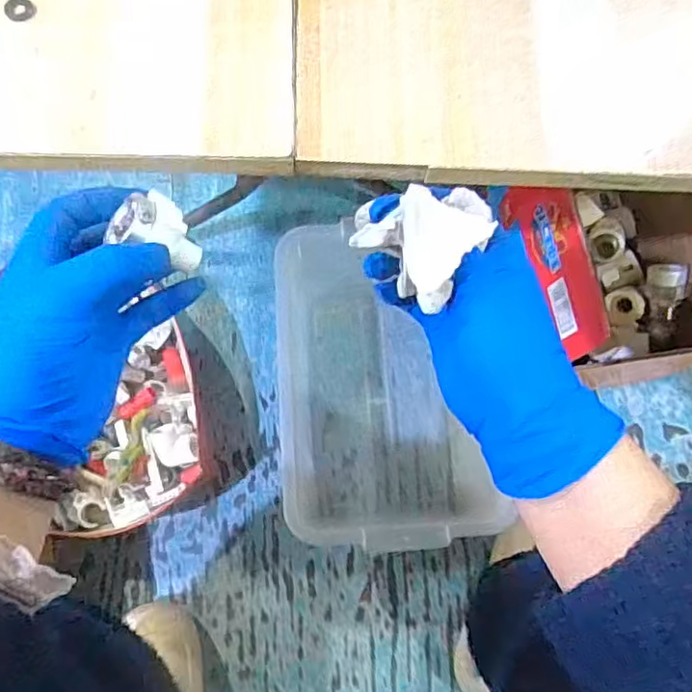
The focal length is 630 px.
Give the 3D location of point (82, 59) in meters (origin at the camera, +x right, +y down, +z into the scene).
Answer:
(-0.161, -0.175, 0.382)

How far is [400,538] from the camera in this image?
0.594 m

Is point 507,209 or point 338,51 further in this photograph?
point 507,209

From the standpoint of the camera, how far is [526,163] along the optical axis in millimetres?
387

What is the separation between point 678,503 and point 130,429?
0.624 meters

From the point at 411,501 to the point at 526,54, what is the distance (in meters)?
0.519

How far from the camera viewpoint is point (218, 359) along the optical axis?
0.808 m

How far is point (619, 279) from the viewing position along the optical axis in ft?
2.534

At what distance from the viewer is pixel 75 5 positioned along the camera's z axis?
0.393 metres

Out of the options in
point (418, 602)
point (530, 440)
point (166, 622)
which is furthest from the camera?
point (418, 602)

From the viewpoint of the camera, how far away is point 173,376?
794 millimetres

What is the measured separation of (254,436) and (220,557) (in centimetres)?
14.9

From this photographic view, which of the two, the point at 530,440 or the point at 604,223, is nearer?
the point at 530,440

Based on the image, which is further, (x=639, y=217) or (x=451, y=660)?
(x=639, y=217)

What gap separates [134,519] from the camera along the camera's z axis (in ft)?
2.311

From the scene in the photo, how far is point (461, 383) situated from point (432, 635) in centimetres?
54.1

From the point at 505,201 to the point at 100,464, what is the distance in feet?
1.888

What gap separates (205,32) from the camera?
395mm

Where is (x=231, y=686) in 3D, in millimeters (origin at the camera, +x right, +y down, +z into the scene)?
(-126, 377, 692)

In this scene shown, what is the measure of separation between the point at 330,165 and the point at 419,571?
534mm

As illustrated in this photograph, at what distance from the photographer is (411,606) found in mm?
731

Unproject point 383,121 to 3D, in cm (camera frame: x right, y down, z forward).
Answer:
(2.3, -13.8, 38.4)

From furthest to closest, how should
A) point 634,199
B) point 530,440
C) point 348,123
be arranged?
point 634,199 → point 348,123 → point 530,440
